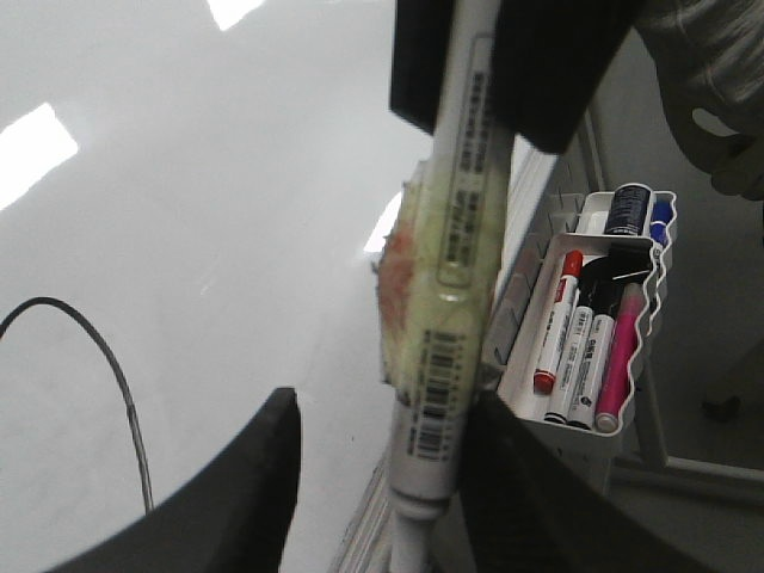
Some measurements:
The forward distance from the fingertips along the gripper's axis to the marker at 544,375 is 27 cm.
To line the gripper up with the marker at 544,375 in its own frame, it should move 12 cm to the right and 15 cm down.
